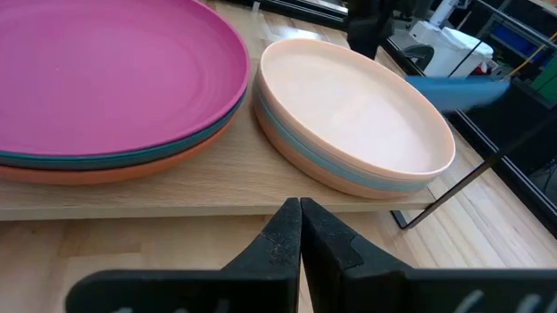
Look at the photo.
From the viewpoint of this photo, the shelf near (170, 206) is 17.3 centimetres away.
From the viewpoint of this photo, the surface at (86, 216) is 15.5 centimetres away.
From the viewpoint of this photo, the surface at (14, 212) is 14.0 centimetres away.
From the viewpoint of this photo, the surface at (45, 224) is 17.7 centimetres away.
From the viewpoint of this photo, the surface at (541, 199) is 39.3 centimetres away.
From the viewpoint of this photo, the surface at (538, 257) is 33.4 centimetres away.
